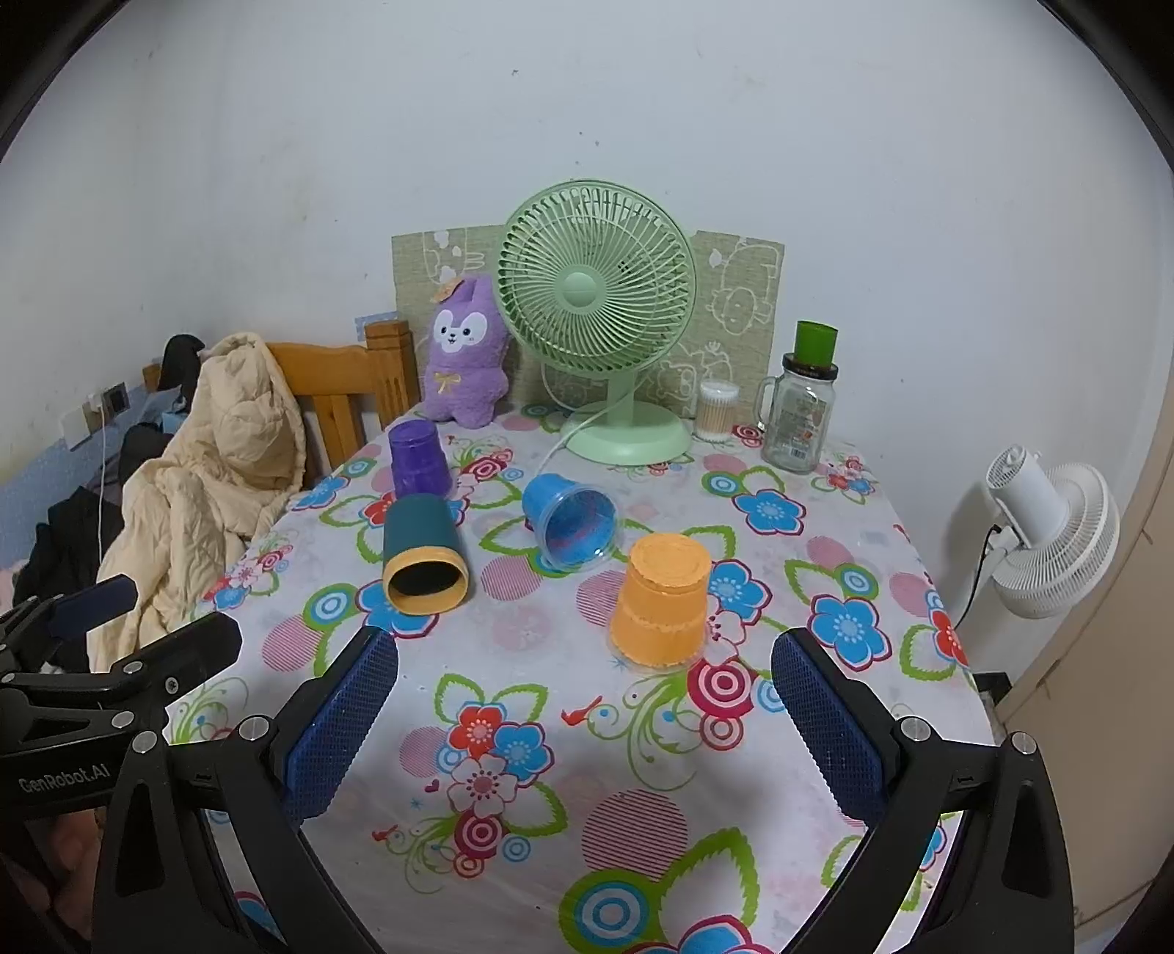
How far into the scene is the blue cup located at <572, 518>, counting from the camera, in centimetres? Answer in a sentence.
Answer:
Along the camera's viewing axis, the blue cup located at <572, 518> is 42.3 centimetres out.
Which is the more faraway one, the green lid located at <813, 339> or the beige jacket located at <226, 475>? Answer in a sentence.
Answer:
Comparing how far the green lid located at <813, 339> and the beige jacket located at <226, 475> are from the camera, the farther is the beige jacket.
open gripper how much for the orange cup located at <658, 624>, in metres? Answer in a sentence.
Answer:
A gripper closing on the orange cup located at <658, 624> needs an opening of about 0.057 metres.
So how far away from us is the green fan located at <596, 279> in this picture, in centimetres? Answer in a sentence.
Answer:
From the lens, the green fan located at <596, 279> is about 39.4 centimetres away.
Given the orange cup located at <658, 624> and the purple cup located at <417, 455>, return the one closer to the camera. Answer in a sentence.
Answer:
Measured from the camera, the closer of the orange cup located at <658, 624> and the purple cup located at <417, 455> is the orange cup.
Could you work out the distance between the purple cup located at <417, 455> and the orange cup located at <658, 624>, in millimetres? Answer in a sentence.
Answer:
The 3D distance between the purple cup located at <417, 455> and the orange cup located at <658, 624> comes to 296 millimetres.
